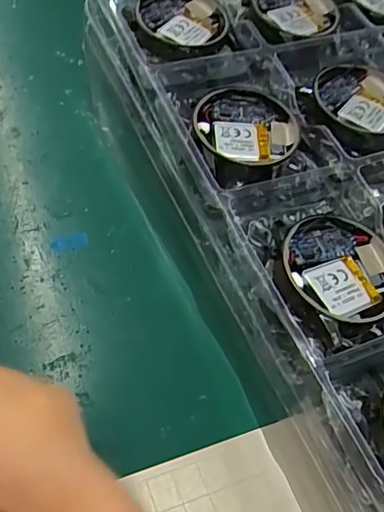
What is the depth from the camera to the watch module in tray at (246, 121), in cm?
22.4
